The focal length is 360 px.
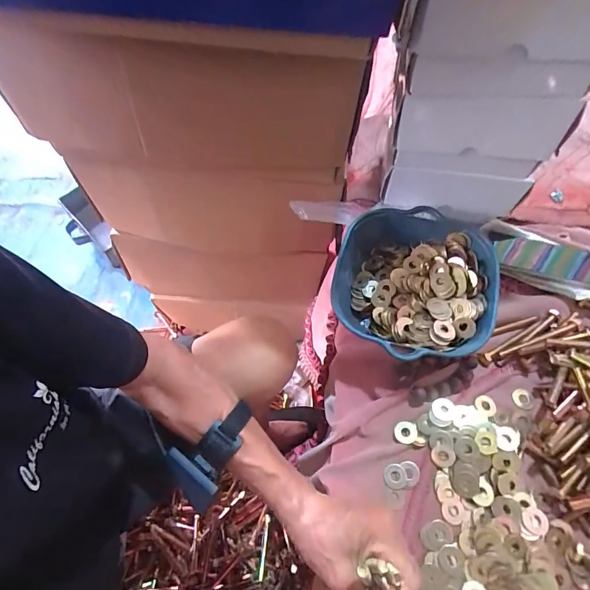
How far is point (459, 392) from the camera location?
1.395ft

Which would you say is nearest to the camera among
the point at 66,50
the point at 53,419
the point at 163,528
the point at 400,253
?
the point at 53,419

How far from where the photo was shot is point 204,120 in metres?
0.37

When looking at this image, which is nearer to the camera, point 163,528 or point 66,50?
point 66,50

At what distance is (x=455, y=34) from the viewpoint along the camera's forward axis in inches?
11.83

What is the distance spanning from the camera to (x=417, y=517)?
37.8 cm

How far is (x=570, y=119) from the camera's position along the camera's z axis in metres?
0.37

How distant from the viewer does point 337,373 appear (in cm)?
47.1

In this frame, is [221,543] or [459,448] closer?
[459,448]

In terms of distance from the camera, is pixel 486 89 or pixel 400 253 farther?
pixel 400 253

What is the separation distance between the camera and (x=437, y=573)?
13.99 inches

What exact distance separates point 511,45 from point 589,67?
0.08 meters

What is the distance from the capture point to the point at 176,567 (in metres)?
0.63

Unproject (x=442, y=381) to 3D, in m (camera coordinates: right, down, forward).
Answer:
(0.179, 0.106, 0.433)

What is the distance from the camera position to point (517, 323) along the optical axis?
466 mm

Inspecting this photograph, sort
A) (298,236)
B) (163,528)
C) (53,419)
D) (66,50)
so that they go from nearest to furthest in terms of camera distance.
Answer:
(53,419) → (66,50) → (298,236) → (163,528)

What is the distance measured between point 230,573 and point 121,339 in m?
0.50

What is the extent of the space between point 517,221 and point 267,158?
379 mm

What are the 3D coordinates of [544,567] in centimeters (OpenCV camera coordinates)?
(24.2, 26.5, 34.6)

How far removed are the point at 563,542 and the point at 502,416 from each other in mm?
127

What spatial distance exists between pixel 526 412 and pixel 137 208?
1.932ft

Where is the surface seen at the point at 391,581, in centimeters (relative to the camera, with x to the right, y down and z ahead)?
(7.5, 22.3, 27.7)

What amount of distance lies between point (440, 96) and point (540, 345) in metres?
0.31
